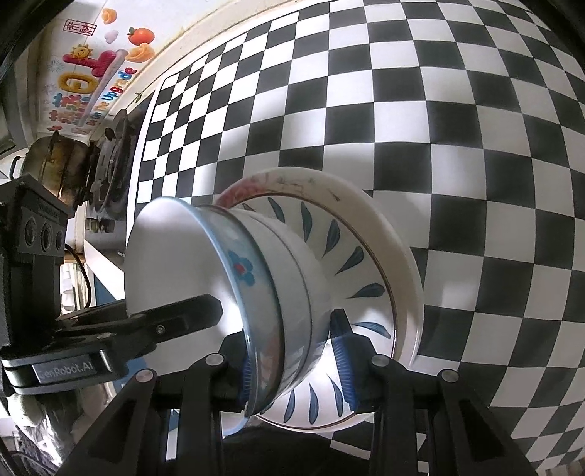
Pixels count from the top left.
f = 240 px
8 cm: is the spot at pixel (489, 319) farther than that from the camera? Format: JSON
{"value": true}
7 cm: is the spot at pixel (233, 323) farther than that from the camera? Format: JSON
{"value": true}
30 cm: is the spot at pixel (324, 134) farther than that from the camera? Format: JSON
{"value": false}
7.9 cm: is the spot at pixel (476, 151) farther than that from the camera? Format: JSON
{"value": true}
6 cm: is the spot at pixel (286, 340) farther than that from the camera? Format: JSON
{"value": true}
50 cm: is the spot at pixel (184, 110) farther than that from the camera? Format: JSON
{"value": false}
